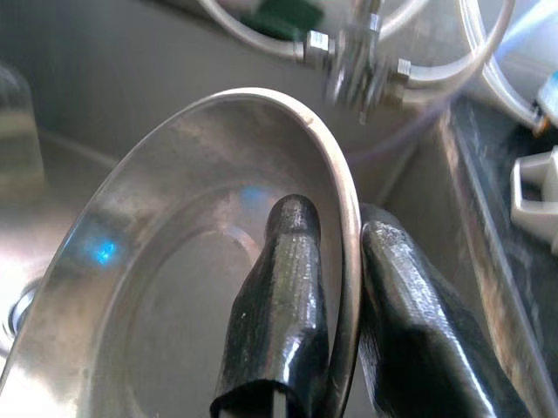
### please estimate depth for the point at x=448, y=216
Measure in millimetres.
213 millimetres.

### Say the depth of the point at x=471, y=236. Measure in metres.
0.183 metres.

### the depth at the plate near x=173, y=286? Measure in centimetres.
17.9 centimetres.

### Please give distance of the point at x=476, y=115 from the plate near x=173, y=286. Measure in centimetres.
29.3 centimetres.

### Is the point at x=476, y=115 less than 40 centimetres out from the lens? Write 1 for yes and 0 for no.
1

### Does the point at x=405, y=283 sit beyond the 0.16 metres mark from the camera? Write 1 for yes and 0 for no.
0

